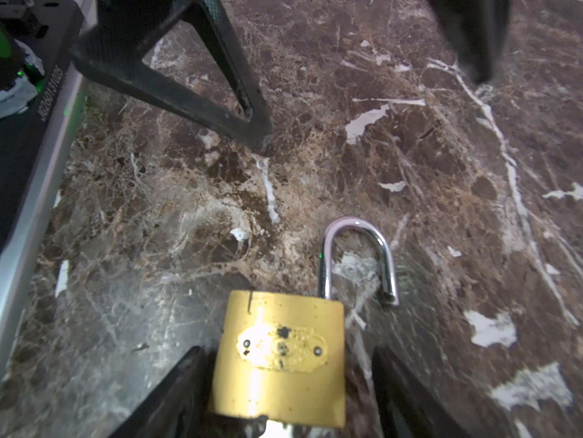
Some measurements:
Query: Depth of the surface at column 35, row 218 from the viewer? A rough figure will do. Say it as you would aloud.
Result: Twelve centimetres.
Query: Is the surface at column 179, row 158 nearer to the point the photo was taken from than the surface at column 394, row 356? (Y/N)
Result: N.
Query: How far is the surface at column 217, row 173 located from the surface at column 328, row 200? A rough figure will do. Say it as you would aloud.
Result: Seven centimetres.
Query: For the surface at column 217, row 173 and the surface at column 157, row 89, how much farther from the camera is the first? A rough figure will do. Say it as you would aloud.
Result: Five centimetres.
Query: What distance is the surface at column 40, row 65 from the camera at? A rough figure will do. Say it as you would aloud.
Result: Fifteen centimetres.
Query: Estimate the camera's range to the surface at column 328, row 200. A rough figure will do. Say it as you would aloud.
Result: Fourteen centimetres.
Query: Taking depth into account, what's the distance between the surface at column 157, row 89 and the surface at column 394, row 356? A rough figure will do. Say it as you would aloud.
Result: Thirteen centimetres.
